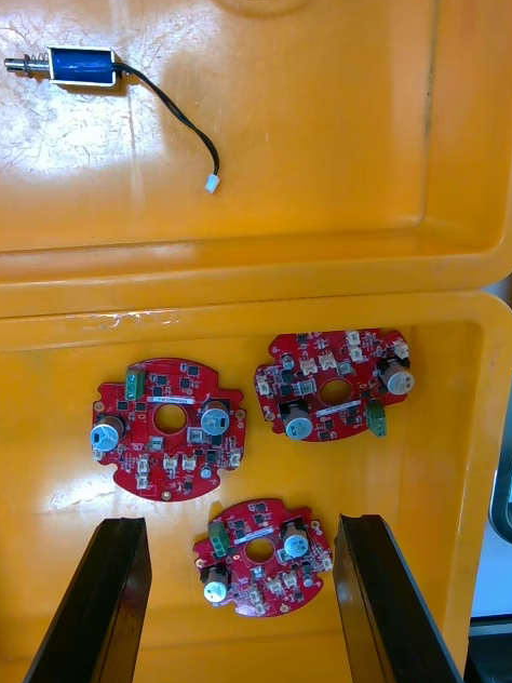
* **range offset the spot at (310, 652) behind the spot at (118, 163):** 11.2 centimetres
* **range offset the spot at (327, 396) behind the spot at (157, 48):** 6.5 centimetres
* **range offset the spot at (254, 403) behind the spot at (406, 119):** 4.6 centimetres
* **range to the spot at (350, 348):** 23.9 centimetres
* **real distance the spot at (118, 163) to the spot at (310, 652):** 36.3 centimetres
